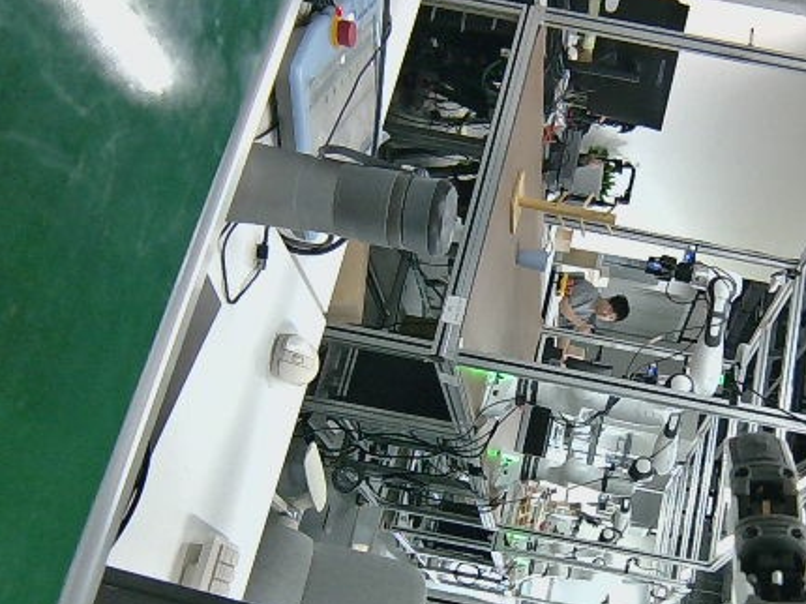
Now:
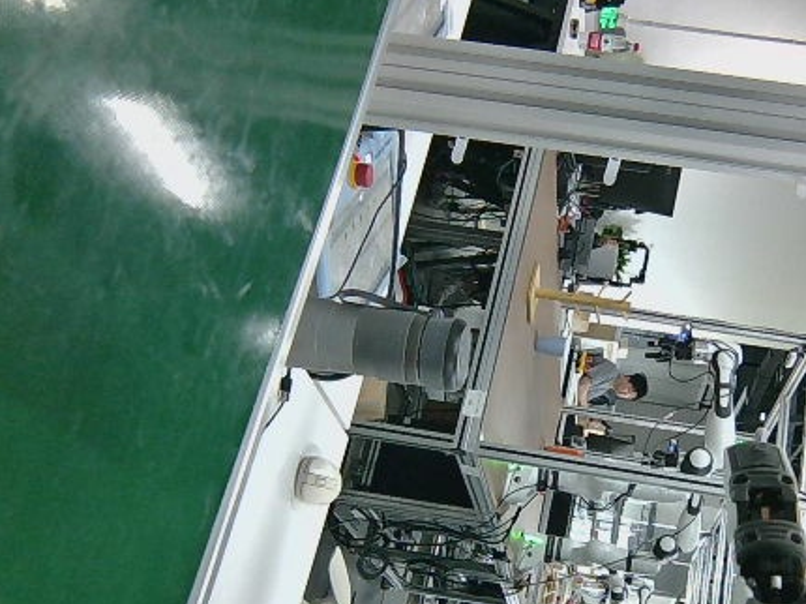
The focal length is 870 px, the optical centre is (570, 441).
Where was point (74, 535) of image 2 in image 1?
[29, 176]
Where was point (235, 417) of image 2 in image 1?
[211, 130]
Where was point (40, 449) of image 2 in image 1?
out of view
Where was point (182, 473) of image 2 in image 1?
[153, 166]
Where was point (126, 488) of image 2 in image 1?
[89, 150]
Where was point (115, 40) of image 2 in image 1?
out of view
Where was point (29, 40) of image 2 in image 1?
out of view
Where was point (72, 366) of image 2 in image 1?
out of view
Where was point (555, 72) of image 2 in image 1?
out of view
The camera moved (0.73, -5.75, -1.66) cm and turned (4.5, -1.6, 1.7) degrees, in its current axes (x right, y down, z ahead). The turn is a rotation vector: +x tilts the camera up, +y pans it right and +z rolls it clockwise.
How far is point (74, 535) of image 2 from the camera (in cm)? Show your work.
Match in image 1: (29, 176)
Lens distortion: small
Without the rotation = (29, 176) rotated by (-4.5, 1.6, -1.7) degrees = (66, 268)
Disparity in y = 268 - 535 = -267 px
Pixels from centre = 268 - 441 = -173 px
Depth = (focal length * move down - pixels from centre * move ahead) / disparity = (870 * (-5.75) - (-173) * (-1.66)) / (-267) = (-5002.5 - 287.18) / (-267) = -5289.68 / (-267) = 19.8 cm
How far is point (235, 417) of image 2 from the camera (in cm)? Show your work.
Match in image 1: (211, 130)
Lens distortion: small
Without the rotation = (211, 130) rotated by (-4.5, 1.6, -1.7) degrees = (240, 218)
Disparity in y = 218 - 417 = -199 px
Pixels from centre = 218 - 441 = -223 px
Depth = (focal length * move down - pixels from centre * move ahead) / disparity = (870 * (-5.75) - (-223) * (-1.66)) / (-199) = (-5002.5 - 370.18) / (-199) = -5372.68 / (-199) = 27.0 cm
